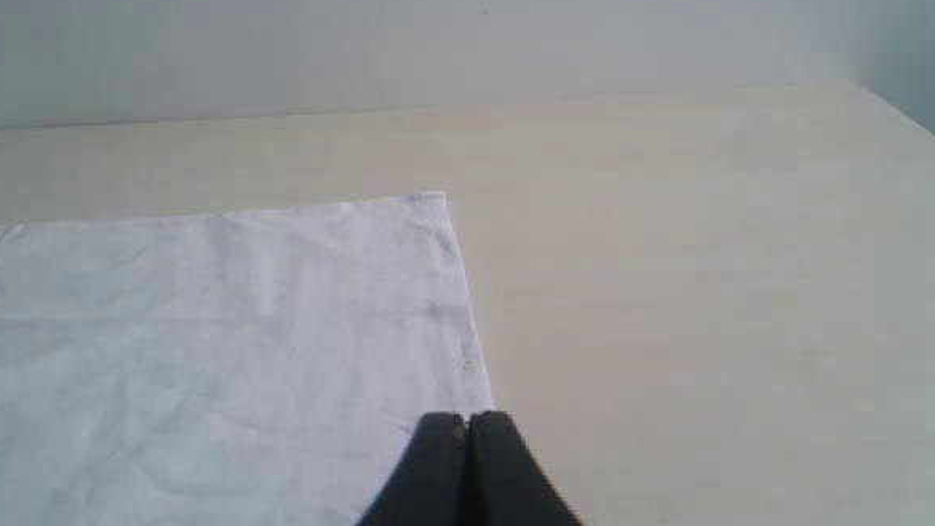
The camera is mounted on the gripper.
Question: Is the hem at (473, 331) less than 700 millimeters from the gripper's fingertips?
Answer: Yep

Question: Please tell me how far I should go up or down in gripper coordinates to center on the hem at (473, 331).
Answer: 115 millimeters down

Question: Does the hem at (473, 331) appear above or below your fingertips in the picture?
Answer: Above

